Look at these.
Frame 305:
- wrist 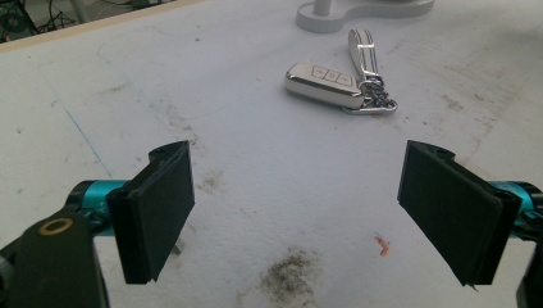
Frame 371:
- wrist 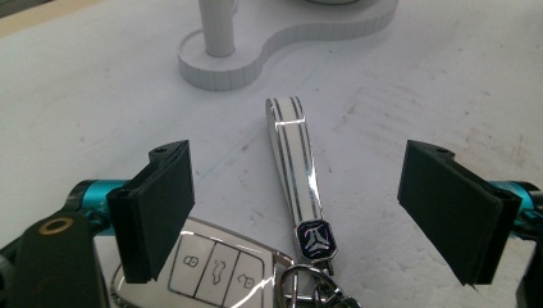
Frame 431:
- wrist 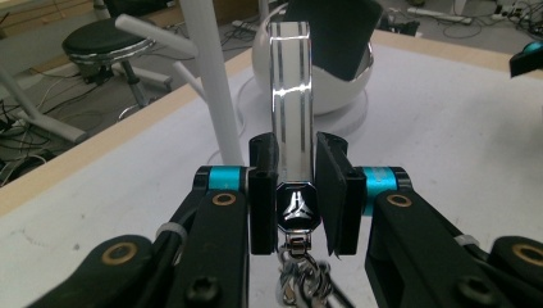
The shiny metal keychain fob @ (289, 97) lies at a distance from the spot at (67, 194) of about 28 centimeters.
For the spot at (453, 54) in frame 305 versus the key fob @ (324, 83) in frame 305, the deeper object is the spot at (453, 54) in frame 305.
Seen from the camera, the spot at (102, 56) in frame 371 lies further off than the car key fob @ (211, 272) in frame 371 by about 10 centimeters.
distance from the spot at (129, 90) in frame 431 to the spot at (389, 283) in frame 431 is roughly 187 centimeters
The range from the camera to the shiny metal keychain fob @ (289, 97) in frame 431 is 11 centimeters.
